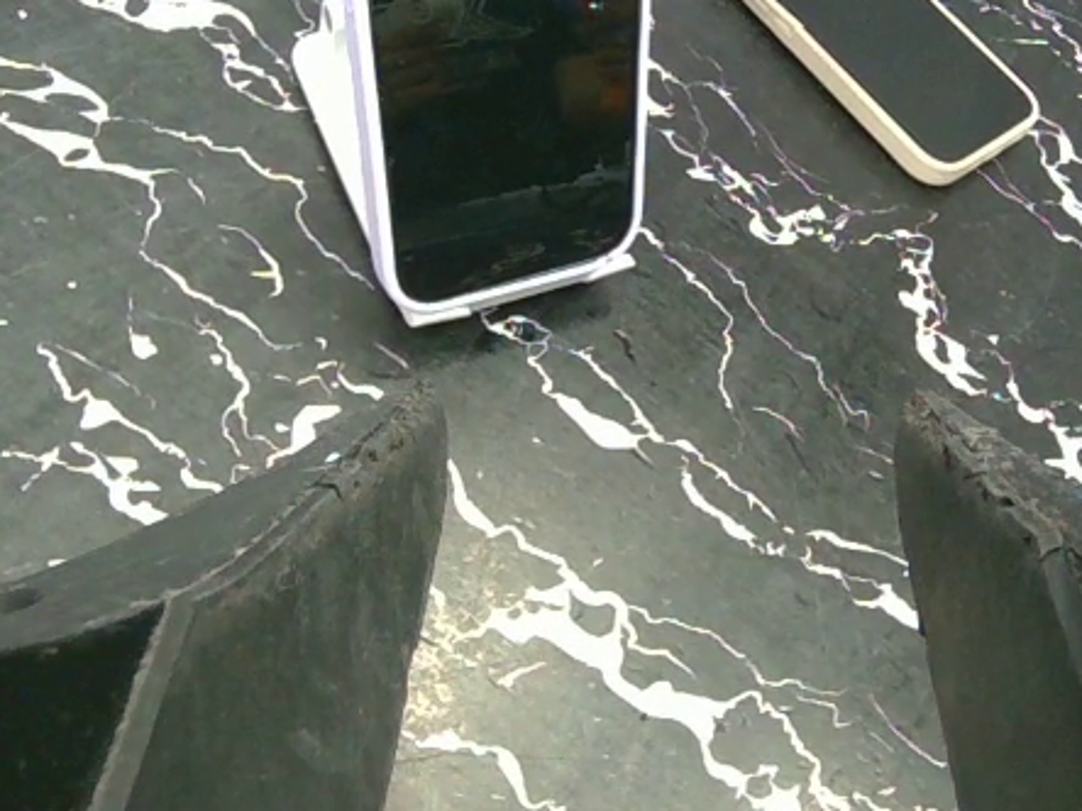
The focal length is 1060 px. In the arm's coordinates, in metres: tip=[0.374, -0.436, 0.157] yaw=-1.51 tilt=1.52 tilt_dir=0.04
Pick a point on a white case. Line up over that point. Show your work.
White case: pixel (497, 8)
Where the gripper would land: (497, 680)
Offset right in the picture ≈ -0.031 m
Offset up in the picture ≈ 0.123 m
Picture right, in the arm's axes = (cos(yaw), sin(yaw)) = (cos(-1.51), sin(-1.51)) = (0.061, -0.998)
Picture up, in the arm's axes = (-sin(yaw), cos(yaw)) = (0.998, 0.061)
Move = offset right × picture right + offset up × picture up = -0.031 × (0.061, -0.998) + 0.123 × (0.998, 0.061) = (0.121, 0.038) m
New position = tip + move = (0.374, -0.436) + (0.121, 0.038) = (0.495, -0.398) m
Distance to move = √(0.121² + 0.038²) = 0.127 m
Lined up before moving (within 0.02 m)? 0.127 ≥ 0.02, so no
